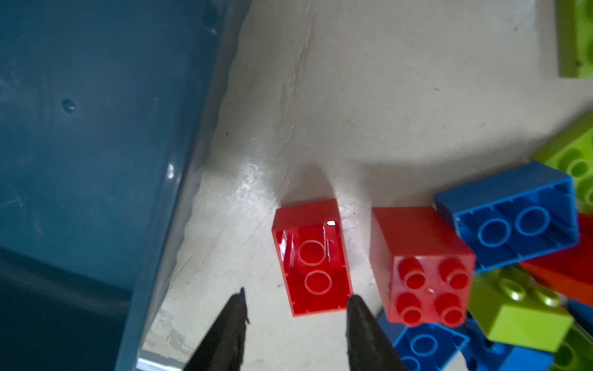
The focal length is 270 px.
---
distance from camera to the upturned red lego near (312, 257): 12.4 centimetres
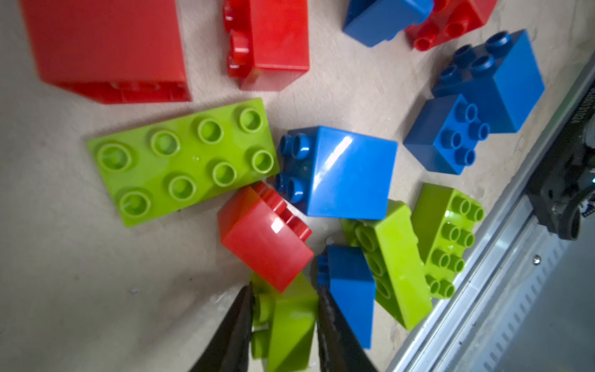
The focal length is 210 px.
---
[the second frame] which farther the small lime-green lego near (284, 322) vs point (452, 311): Point (452, 311)
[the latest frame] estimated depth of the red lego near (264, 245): 7.2 centimetres
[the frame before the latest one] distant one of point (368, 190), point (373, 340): Point (368, 190)
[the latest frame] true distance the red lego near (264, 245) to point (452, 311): 19.6 centimetres
